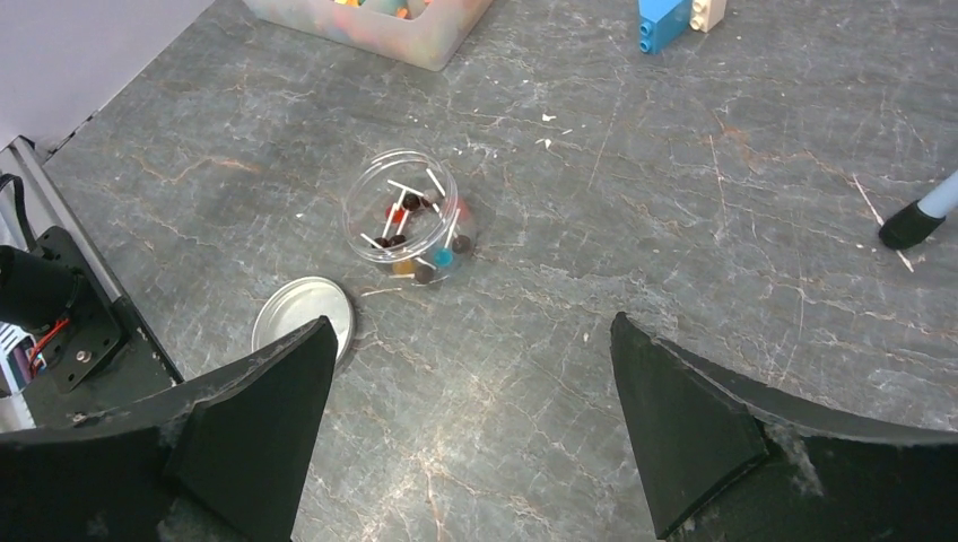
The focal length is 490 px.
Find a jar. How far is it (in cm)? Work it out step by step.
Position in the image: (407, 217)
Opposite edges: (378, 266), (447, 168)
Span in pixels = √((447 − 378)² + (266 − 168)²) = 120 px
True span ≈ 9.7 cm
Distance from the camera = focal length × true span / span in pixels = 490 × 9.7 / 120 = 39.6 cm
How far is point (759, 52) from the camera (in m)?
0.36
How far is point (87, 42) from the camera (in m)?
0.62
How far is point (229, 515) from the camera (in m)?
0.09
